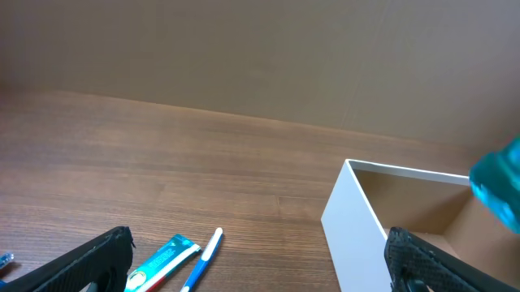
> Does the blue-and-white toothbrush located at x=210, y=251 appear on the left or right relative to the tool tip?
Should be left.
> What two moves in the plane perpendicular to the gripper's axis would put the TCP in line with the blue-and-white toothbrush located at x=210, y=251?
It's 0.052 m left and 0.146 m down in the gripper's frame.
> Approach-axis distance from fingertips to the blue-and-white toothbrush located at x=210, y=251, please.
Roughly 0.127 m.
